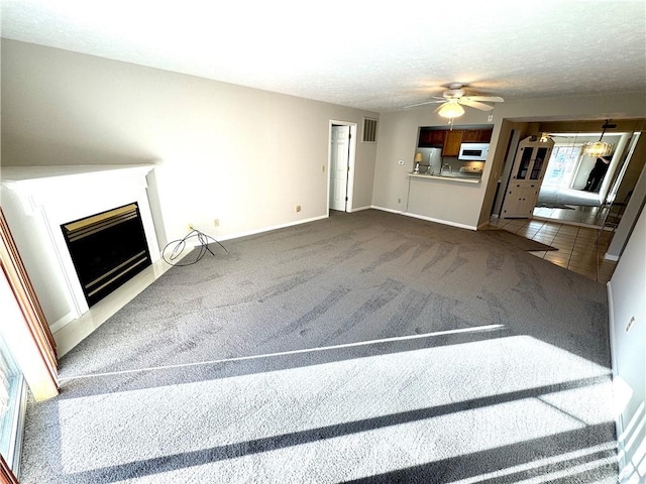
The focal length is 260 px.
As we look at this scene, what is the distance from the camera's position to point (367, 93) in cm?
403

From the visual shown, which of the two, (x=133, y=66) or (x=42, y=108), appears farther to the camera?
(x=133, y=66)

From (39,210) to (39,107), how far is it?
122cm

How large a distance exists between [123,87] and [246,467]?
3.78 m

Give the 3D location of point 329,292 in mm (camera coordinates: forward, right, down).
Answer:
(2904, 75, 580)

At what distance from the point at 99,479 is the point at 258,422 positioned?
0.77 meters

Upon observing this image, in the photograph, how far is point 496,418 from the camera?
1587 mm

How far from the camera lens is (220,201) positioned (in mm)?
4090

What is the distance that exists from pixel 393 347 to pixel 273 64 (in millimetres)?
3096

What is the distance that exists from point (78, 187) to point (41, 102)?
971 millimetres

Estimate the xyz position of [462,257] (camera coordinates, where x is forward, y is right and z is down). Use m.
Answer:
(3.95, 2.16, 0.24)

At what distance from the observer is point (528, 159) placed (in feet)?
20.0

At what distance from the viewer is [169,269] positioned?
330 centimetres

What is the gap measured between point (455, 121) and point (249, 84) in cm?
404

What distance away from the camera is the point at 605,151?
656 cm

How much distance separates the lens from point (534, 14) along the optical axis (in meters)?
1.61

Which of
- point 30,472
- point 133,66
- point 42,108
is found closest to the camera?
point 30,472

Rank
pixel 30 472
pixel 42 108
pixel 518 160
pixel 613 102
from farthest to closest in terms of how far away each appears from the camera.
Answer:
pixel 518 160 > pixel 613 102 > pixel 42 108 > pixel 30 472

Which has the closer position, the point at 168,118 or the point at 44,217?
the point at 44,217

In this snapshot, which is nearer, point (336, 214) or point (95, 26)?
point (95, 26)

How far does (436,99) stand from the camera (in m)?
4.34

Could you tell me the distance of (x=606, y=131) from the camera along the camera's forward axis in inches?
226

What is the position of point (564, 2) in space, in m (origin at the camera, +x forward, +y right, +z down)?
(1.47, 1.40, -1.38)
